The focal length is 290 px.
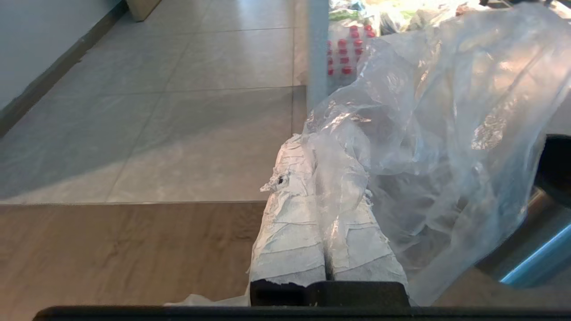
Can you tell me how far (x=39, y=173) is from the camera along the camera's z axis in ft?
3.359

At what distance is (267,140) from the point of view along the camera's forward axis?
1069 mm

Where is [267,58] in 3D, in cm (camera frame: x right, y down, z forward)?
(-9.3, -52.6, 147.1)

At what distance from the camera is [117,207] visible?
0.906 meters

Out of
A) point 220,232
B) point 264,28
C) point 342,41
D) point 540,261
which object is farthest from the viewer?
point 264,28

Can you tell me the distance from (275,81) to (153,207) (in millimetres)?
754

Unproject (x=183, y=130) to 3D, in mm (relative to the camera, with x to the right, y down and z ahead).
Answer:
(-402, -122, 1132)

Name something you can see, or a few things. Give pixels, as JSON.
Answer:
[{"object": "trash bag", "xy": [446, 133]}]

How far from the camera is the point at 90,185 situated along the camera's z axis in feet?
3.188

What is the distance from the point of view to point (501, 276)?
0.688 meters

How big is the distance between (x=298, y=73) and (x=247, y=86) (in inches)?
9.82

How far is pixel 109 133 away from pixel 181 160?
0.371 metres

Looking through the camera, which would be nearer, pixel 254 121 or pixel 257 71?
pixel 254 121

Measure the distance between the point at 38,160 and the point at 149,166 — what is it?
0.440 meters

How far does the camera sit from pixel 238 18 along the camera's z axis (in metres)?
1.835

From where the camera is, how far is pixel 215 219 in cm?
85.8

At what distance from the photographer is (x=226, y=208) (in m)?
0.882

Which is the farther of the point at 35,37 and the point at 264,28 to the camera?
the point at 264,28
